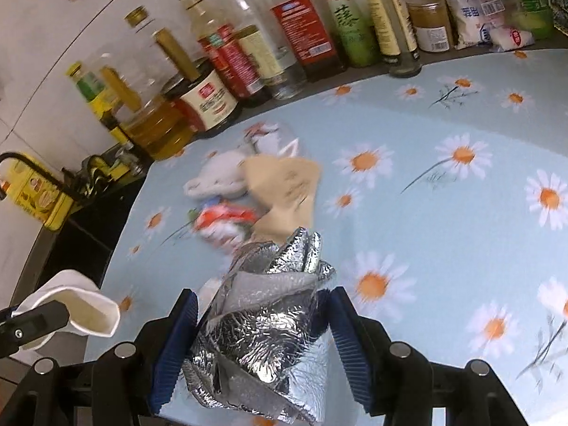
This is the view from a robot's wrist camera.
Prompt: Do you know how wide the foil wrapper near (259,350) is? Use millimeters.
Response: 50 millimeters.

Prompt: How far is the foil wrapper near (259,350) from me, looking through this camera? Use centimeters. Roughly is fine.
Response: 10 centimeters.

